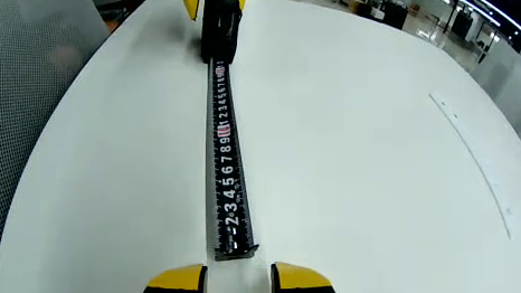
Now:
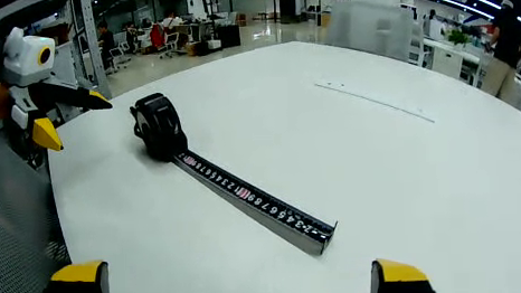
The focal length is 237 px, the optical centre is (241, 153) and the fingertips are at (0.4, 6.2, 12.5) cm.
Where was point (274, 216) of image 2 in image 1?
[219, 176]
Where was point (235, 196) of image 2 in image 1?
[213, 128]
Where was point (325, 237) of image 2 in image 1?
[234, 248]
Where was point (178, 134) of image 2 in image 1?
[230, 41]
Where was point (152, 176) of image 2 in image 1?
[180, 66]
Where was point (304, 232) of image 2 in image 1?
[223, 221]
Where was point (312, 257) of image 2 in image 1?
[207, 250]
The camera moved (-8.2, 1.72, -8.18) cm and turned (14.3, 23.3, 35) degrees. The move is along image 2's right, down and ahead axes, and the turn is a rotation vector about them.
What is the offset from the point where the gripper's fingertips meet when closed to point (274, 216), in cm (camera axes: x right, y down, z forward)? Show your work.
In image 1: (219, 176)
Lens distortion: small
Corrected for the turn = (219, 176) rotated by (-14.3, -23.3, -35) degrees = (155, 285)
Parallax in x = 155 - 274 = -119 px
Pixels from centre = 155 - 241 = -86 px
Depth = (focal length × move right - pixels from centre × move ahead) / parallax = (237 × (-8.2) - (-86) × (-8.18)) / (-119) = (-1943.4 - 703.48) / (-119) = -2646.88 / (-119) = 22.2 cm
Right of the camera ≈ 3.2 cm
Down from the camera ≈ 6.1 cm
Offset = (right, down, depth) - fingertips = (3.2, 6.1, 22.2) - (0.4, 6.2, 12.5) = (2.8, -0.1, 9.7) cm
Between the fingers? no
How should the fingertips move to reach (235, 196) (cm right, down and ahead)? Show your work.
In image 1: (213, 128)
Lens distortion: small
Corrected for the turn = (213, 128) rotated by (-14.3, -23.3, -35) degrees = (117, 242)
Parallax in x = 117 - 235 = -118 px
Pixels from centre = 117 - 241 = -124 px
Depth = (focal length × move right - pixels from centre × move ahead) / parallax = (237 × (-8.2) - (-124) × (-8.18)) / (-118) = (-1943.4 - 1014.32) / (-118) = -2957.72 / (-118) = 25.1 cm
Right of the camera = (x - centre x) × depth / focal length = (235 - 241) × 25.1 / 237 = -0.6 cm
Down from the camera = (y - centre y) × depth / focal length = (196 - 153) × 25.1 / 237 = 4.6 cm
Offset = (right, down, depth) - fingertips = (-0.6, 4.6, 25.1) - (0.4, 6.2, 12.5) = (-1.0, -1.6, 12.6) cm
Between the fingers? no
